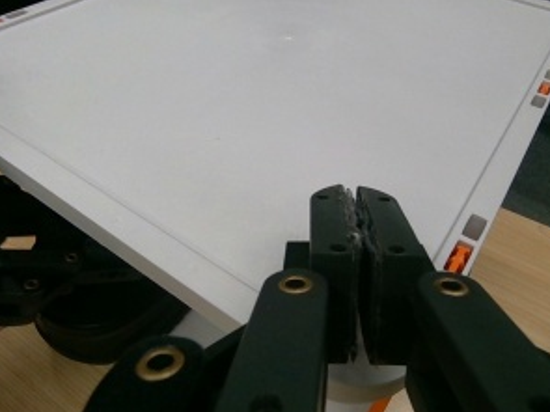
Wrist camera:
Q1. Distance of point (34,273) from the lens? Measure in inches. Leave out the unit.
A1. 6.8

Q2. Depth to point (153,38), please. Measure in inches. Leave out the unit.
A2. 7.9

Q3. distance from camera to point (103,34)? Measure in inches. Leave out the unit.
A3. 8.0

Q4. Compute the depth of point (144,38) in camera coordinates. Measure in inches. Leave out the unit.
A4. 7.9

Q5. Check whether the distance from the camera to point (232,299) is below 8 in.
A5. yes

Q6. What is the distance between the camera and point (265,125)? Measure in inches. Leave out the unit.
A6. 6.1

Q7. I'd like the distance from the camera to point (51,142). Measure in inches. Leave out the unit.
A7. 5.8

